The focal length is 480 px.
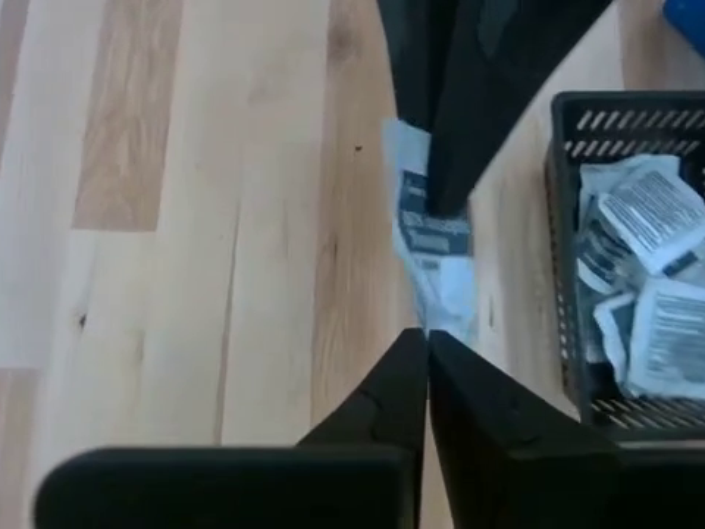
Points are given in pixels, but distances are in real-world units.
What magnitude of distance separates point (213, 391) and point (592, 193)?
0.22 m

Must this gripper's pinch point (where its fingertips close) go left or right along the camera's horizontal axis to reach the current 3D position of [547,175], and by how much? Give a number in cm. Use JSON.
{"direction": "right", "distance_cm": 8.7}

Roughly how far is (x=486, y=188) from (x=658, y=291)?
0.10m

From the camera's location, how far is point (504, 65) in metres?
0.10

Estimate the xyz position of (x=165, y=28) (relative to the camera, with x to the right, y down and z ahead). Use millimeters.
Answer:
(-109, -138, 285)

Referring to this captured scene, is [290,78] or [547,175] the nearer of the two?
[547,175]

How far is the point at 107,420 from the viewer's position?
9.48 inches

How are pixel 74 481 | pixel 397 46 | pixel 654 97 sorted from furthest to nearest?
pixel 654 97 → pixel 397 46 → pixel 74 481

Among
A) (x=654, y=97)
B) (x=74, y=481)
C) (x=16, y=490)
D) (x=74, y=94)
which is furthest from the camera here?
(x=74, y=94)

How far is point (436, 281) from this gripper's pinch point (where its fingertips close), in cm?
1.7

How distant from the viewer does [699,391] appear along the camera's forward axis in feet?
0.72

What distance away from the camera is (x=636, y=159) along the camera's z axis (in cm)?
24.6

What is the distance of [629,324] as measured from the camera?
22.4cm

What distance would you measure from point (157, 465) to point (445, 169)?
93 millimetres

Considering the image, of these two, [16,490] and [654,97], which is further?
[16,490]

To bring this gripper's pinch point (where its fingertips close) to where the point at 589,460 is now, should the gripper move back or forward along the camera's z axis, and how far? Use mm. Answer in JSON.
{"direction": "back", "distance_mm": 70}

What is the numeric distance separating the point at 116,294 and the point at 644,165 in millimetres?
285

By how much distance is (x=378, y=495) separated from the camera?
3.6 centimetres

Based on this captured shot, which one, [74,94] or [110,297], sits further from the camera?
[74,94]

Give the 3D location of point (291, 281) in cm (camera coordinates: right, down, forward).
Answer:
(-3.1, 0.9, 25.2)

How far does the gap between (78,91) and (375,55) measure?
170 mm

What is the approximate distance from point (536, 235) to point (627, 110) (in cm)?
7.4

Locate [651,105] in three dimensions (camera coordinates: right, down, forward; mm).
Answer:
(139, -74, 213)

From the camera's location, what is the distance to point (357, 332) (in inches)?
9.66

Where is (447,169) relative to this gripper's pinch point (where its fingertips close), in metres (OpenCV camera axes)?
(0.005, -0.041, 0.004)

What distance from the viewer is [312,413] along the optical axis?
0.24 meters

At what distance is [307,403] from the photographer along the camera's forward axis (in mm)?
239
